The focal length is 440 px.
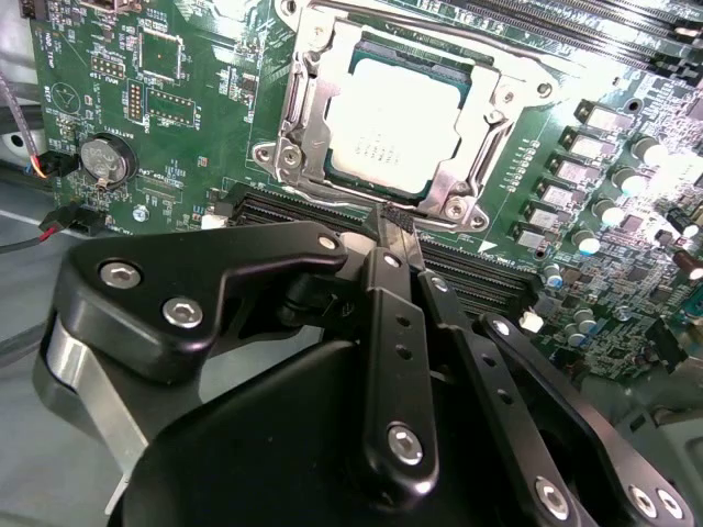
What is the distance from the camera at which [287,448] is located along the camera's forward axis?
65 mm

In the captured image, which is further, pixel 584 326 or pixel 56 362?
pixel 584 326

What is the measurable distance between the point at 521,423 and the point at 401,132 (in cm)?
11.3

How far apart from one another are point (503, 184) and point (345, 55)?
7.9 centimetres

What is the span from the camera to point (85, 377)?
7.2cm

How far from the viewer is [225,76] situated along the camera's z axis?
16.5cm

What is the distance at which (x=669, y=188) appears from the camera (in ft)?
0.549

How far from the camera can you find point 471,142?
0.161 m

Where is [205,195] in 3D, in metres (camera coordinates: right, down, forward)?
(-0.065, -0.029, 0.195)

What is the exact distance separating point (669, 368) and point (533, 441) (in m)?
0.155

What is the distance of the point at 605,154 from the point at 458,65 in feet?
0.218

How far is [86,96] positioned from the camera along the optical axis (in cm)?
17.7

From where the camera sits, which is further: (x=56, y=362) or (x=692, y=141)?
(x=692, y=141)

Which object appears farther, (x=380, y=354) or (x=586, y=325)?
(x=586, y=325)

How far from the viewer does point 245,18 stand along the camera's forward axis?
0.153 m

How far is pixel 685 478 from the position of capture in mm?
156

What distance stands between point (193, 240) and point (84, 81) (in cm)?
13.2

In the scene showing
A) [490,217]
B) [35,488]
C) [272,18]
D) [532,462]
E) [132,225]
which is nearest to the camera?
[532,462]

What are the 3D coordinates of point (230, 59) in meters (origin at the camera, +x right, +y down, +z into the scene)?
(-0.045, -0.075, 0.162)

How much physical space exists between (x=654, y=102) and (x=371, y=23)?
0.103m

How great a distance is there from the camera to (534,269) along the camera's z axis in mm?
194

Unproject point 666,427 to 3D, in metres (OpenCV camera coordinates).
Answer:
(0.125, 0.066, 0.170)

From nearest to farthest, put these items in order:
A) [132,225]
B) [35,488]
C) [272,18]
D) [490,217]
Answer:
[35,488] < [272,18] < [490,217] < [132,225]
